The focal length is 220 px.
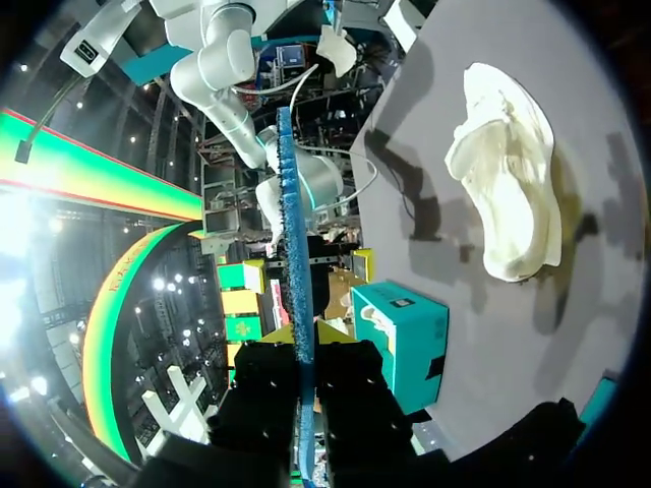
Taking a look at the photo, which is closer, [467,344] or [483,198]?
[483,198]

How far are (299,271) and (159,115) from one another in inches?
262.80

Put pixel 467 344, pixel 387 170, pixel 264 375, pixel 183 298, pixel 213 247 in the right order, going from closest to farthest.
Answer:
pixel 264 375 < pixel 467 344 < pixel 387 170 < pixel 183 298 < pixel 213 247

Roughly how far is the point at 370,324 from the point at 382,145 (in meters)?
0.630

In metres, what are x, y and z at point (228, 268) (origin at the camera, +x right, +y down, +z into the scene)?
(-2.919, 0.829, 6.531)

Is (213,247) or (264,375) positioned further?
(213,247)

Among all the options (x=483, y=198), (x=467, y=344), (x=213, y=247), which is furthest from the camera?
(x=213, y=247)

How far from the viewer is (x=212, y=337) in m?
6.032

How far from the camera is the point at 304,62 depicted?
3.378 meters

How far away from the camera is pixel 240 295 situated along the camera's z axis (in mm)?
6541

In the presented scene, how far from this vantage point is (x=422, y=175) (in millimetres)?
450

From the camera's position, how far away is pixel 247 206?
2.544 metres

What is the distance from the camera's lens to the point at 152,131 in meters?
3.787

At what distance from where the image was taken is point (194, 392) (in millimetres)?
4023

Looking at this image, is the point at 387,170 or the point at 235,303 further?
the point at 235,303

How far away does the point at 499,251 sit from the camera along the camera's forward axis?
0.579 ft

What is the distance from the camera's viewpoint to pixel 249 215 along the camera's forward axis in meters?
2.585

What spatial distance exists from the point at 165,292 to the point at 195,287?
1.282m

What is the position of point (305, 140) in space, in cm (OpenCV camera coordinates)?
(-15.4, -123.5, 238.6)

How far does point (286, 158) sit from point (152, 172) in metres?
5.956

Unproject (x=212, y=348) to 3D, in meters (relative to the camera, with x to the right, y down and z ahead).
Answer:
(-3.515, 3.469, 5.885)

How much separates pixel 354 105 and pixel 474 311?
101.92 inches

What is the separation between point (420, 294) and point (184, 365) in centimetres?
660.8
